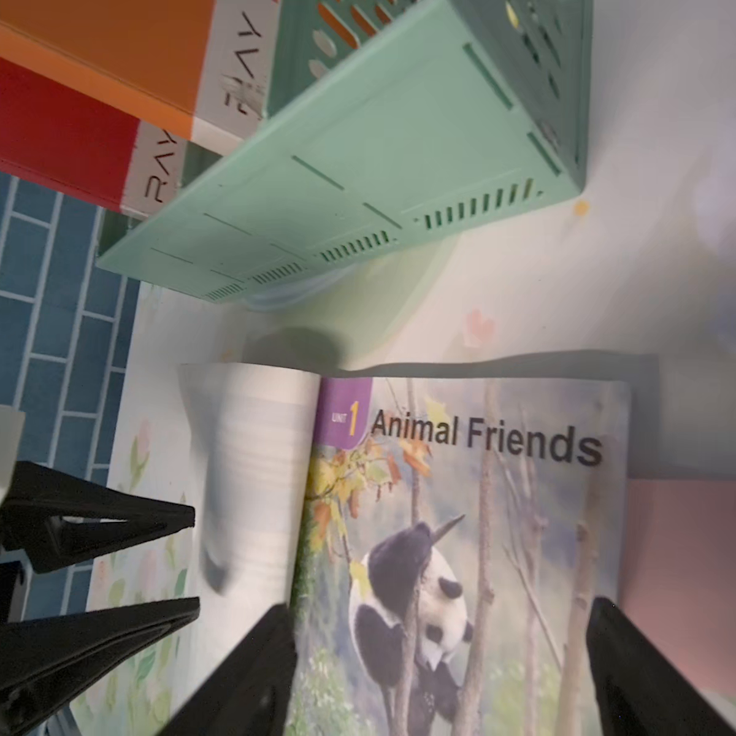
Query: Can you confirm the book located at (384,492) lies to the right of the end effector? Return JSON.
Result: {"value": false}
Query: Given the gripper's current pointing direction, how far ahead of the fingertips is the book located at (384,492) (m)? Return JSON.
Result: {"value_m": 0.088}
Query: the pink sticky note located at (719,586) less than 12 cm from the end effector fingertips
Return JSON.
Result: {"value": true}
